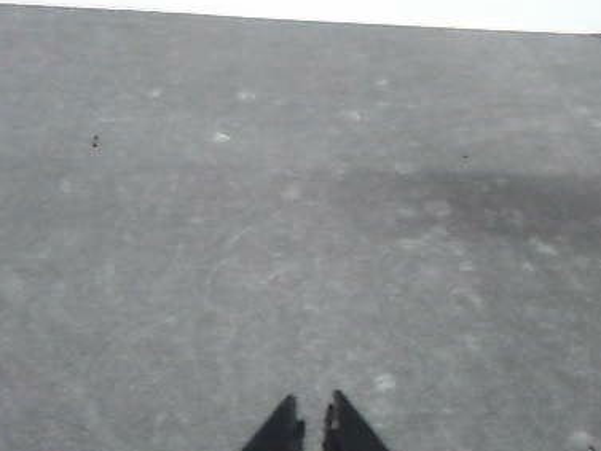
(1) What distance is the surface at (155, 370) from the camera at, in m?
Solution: 0.286 meters
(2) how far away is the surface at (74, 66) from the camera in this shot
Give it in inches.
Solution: 22.0 inches
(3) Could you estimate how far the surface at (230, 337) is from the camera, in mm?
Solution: 306 millimeters
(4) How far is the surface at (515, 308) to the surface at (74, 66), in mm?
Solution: 386 millimeters
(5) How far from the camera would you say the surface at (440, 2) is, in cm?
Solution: 71.4 centimeters
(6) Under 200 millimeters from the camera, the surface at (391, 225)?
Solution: Nope
